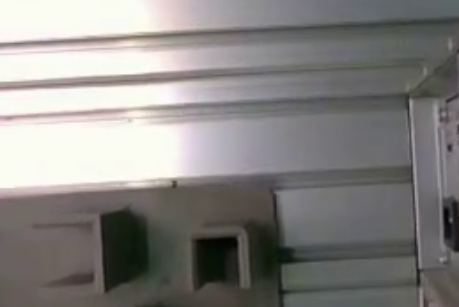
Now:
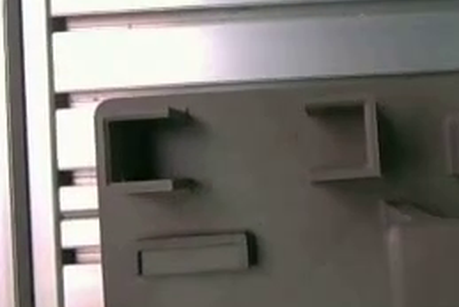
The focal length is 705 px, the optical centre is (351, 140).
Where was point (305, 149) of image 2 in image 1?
[61, 256]
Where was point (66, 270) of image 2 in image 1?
out of view
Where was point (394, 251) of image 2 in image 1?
out of view
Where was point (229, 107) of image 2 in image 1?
out of view
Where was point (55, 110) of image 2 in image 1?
out of view
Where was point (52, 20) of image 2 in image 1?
out of view
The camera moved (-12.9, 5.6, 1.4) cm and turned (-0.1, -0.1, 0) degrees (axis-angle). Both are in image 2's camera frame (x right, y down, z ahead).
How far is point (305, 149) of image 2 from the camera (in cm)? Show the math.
Same point in image 1: (61, 256)
Lens distortion: small
With the camera's turn undone = (61, 256) rotated by (0.1, 0.1, 0) degrees = (63, 255)
Shift in x = 63 - 305 = -242 px
Pixels from centre = 63 - 351 = -288 px
Depth = (focal length * move right - pixels from centre * move ahead) / shift = (705 * (-12.9) - (-288) * 1.4) / (-242) = (-9094.5 - (-403.2)) / (-242) = -8691.3 / (-242) = 35.9 cm
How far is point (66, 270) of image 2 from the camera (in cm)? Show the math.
Same point in image 1: out of view, so can't triangulate
Depth ≈ 35.7 cm
